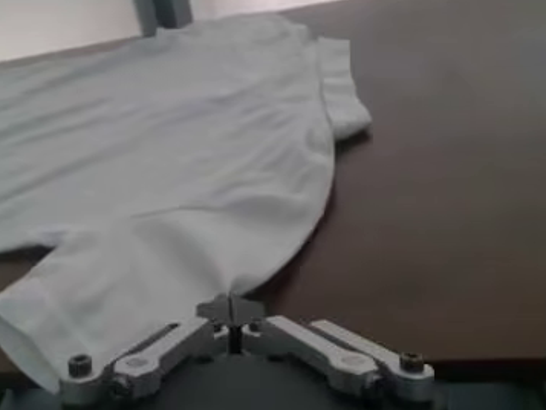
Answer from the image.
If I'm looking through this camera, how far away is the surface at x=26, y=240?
approx. 36.2 centimetres
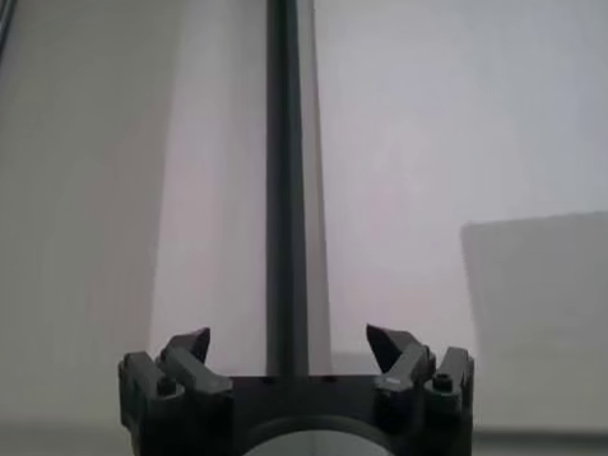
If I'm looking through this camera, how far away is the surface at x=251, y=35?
approx. 129.6 centimetres
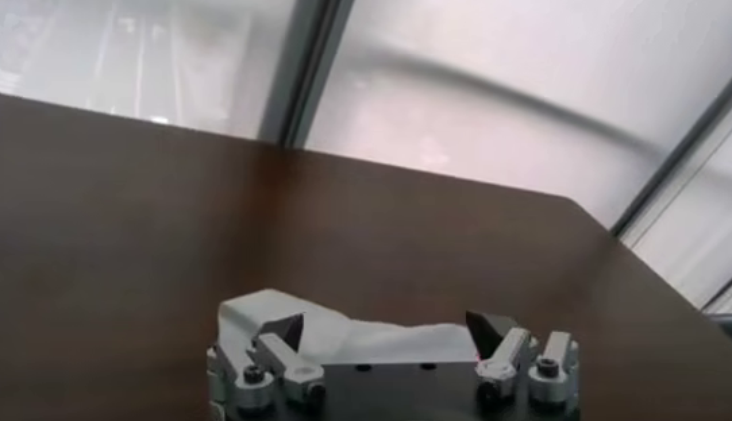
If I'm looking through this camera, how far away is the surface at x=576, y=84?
approx. 102.9 centimetres
